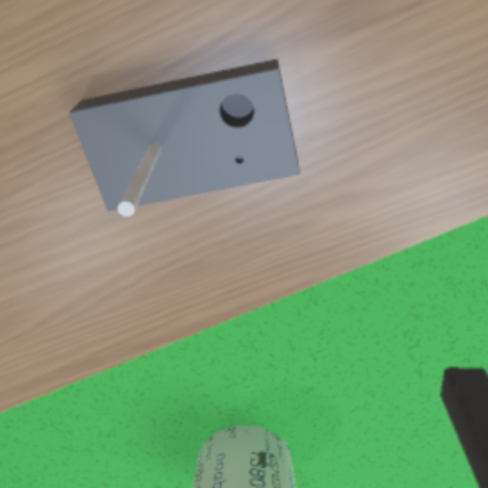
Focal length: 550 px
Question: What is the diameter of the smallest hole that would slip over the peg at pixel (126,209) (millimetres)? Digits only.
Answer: 7

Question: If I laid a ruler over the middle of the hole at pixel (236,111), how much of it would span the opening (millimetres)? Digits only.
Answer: 18

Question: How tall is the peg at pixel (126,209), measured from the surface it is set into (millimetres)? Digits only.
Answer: 68

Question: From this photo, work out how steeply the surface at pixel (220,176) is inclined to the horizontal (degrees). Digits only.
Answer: 0

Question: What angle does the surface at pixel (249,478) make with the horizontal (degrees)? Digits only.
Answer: 87

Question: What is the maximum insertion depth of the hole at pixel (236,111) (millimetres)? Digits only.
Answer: 18

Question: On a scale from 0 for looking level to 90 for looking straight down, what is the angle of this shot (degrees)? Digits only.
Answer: 58

